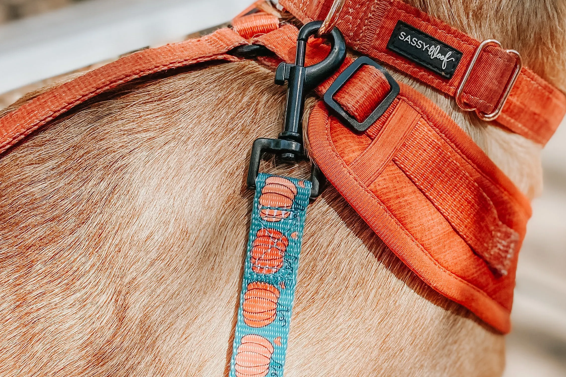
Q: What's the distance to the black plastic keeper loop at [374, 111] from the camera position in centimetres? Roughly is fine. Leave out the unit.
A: 38
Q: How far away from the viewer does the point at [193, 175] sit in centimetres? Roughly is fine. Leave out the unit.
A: 39
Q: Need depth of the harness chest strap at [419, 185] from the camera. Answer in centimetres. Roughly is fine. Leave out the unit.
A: 38
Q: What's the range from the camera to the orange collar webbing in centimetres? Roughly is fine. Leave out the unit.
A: 40
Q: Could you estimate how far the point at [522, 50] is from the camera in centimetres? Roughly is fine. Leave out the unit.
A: 41
